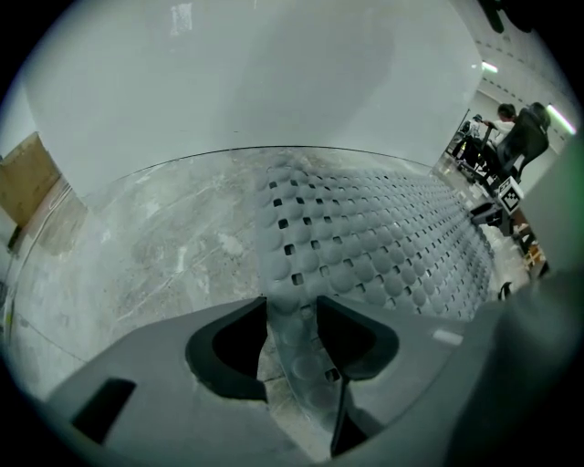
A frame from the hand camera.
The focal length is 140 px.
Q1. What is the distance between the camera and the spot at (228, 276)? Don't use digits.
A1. twelve centimetres

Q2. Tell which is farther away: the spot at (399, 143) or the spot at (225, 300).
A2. the spot at (399, 143)

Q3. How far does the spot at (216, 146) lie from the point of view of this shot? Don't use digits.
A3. twenty-three centimetres

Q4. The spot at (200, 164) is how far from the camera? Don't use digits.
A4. twenty-one centimetres

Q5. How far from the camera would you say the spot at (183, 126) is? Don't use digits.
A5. eighteen centimetres

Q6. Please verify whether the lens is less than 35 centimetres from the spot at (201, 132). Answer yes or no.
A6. yes

